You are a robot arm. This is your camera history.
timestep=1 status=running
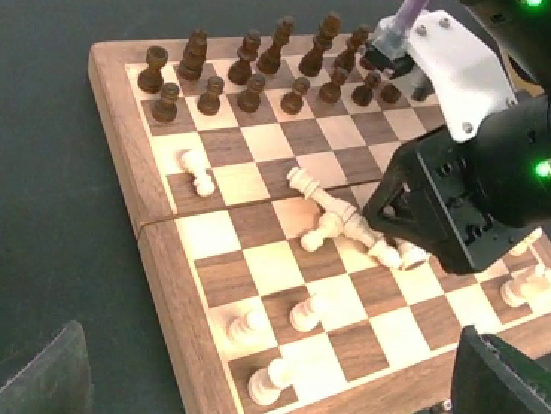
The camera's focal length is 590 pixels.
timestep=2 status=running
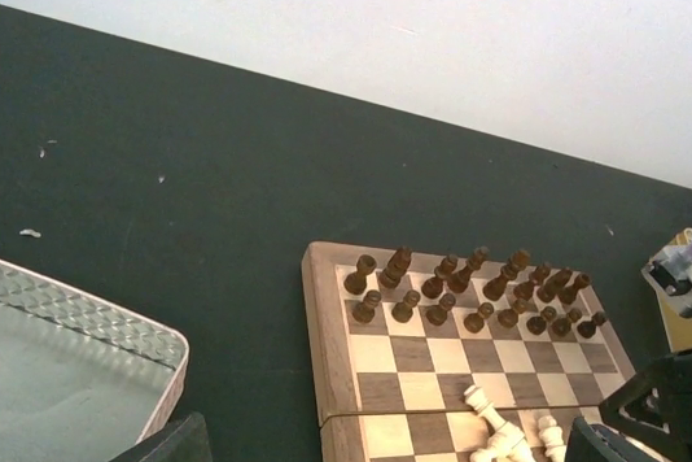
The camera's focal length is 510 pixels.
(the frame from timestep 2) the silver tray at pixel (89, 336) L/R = left
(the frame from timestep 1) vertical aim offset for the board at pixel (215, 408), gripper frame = down by 16.3 centimeters
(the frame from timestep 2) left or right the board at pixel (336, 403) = left
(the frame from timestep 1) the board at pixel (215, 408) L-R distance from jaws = left by 3.0 centimeters
